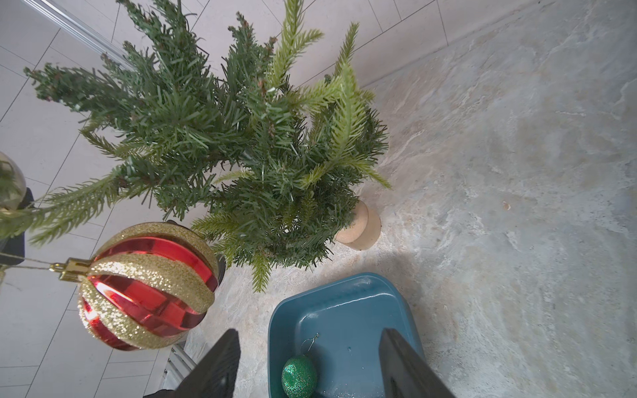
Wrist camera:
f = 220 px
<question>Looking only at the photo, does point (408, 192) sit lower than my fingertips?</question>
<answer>no</answer>
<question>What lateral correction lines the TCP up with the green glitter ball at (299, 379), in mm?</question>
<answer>15 to the left</answer>
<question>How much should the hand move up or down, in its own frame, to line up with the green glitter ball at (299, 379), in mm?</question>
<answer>288 down</answer>
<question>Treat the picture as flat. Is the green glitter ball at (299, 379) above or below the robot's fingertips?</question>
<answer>below</answer>
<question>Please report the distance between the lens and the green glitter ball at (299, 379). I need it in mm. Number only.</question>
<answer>349</answer>
